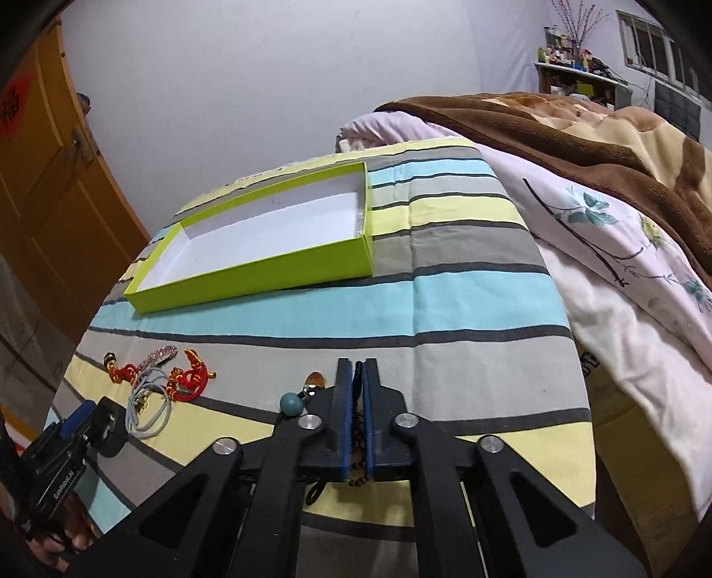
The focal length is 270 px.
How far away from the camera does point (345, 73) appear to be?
994 mm

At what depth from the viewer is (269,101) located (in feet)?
3.22

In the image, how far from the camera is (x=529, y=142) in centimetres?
40.5

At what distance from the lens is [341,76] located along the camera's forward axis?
3.285 feet

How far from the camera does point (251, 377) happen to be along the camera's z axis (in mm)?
162

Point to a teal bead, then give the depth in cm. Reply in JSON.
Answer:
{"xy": [291, 404], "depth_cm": 13.0}

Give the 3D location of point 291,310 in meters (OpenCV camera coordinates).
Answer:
(-0.045, 0.009, 0.193)

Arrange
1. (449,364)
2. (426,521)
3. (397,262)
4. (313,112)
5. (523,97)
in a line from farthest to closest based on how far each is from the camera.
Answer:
(313,112) → (523,97) → (397,262) → (449,364) → (426,521)

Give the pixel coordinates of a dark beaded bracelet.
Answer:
[358,444]

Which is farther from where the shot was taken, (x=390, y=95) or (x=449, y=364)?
(x=390, y=95)

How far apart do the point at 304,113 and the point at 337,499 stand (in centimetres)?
140.3

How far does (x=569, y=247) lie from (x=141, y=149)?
1.56 metres

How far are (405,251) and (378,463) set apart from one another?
0.535 ft

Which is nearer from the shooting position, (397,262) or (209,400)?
(209,400)

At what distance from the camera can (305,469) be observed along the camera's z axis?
64mm

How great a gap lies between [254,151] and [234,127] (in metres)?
0.16

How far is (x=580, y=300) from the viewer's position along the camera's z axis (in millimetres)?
251

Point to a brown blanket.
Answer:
(578, 133)

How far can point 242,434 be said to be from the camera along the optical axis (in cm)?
13.6

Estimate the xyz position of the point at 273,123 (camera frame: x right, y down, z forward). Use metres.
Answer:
(-0.384, -0.825, 1.063)
